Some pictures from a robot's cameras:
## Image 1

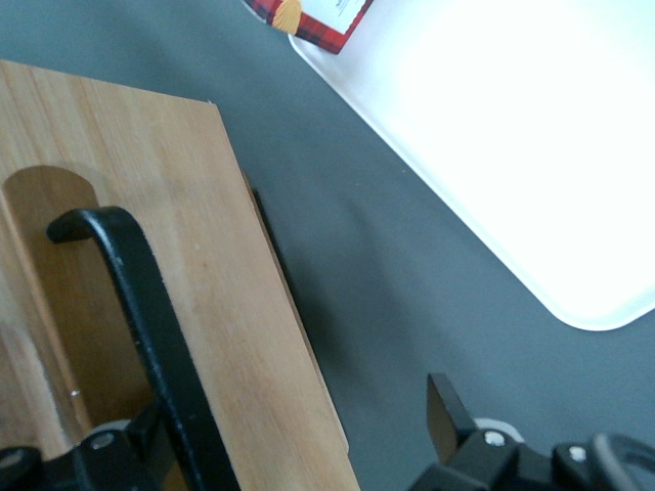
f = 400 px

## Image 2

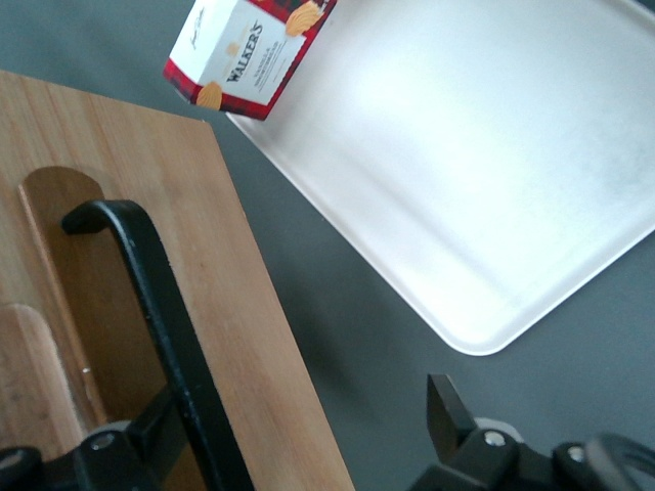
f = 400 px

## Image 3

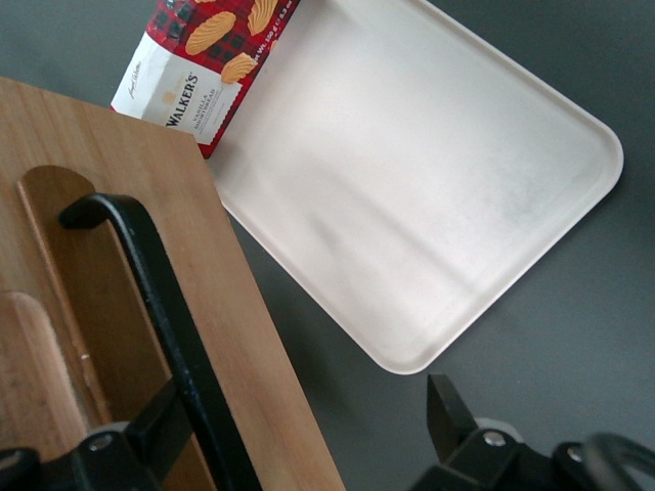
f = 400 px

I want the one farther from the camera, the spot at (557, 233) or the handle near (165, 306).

spot at (557, 233)

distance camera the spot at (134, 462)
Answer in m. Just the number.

0.086

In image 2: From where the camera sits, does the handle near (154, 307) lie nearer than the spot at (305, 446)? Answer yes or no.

yes

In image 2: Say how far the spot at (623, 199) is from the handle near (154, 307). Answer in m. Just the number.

0.323

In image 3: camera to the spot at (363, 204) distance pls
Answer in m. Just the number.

0.376

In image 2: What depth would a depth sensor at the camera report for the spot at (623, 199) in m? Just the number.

0.289

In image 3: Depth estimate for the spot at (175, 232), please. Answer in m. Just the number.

0.197

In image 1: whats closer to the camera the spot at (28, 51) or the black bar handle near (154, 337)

black bar handle near (154, 337)

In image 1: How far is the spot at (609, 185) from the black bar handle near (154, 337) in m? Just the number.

0.308

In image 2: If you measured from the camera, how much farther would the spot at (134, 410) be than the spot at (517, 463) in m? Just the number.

0.052

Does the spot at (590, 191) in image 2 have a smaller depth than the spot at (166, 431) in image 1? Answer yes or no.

no

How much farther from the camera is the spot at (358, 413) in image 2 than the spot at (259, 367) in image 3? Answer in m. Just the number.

0.219

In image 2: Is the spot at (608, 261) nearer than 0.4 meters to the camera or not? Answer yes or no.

yes

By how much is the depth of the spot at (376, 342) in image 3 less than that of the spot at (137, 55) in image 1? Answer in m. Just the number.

0.099

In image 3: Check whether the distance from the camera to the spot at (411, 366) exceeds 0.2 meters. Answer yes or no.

yes

